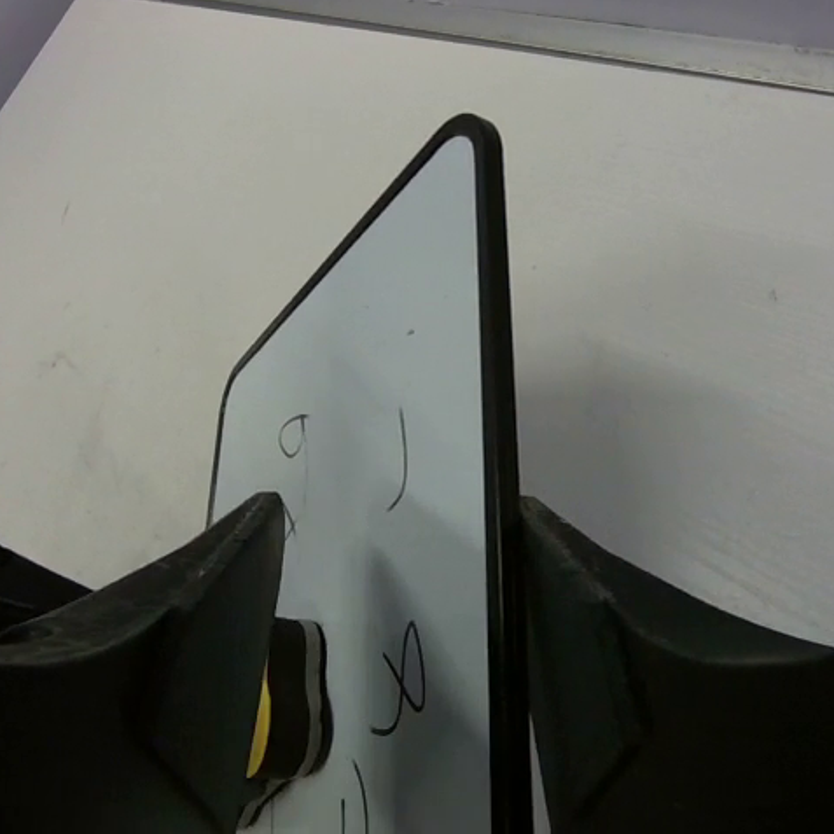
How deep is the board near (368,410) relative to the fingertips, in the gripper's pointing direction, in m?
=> The board near (368,410) is 0.036m ahead.
